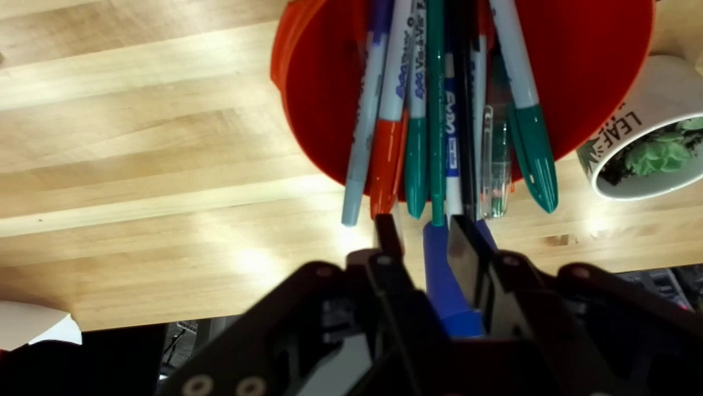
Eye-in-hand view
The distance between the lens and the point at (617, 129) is two hundred twenty-six millimetres.
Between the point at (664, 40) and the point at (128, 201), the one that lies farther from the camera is the point at (128, 201).
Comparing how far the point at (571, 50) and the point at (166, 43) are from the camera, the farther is the point at (166, 43).
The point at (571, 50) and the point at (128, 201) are three hundred twenty-five millimetres apart.
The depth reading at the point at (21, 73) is two hundred twenty-seven millimetres.
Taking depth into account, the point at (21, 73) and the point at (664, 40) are three hundred sixty-nine millimetres apart.
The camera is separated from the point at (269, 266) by four hundred forty-two millimetres.
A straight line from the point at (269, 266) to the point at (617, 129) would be three hundred forty-one millimetres long.
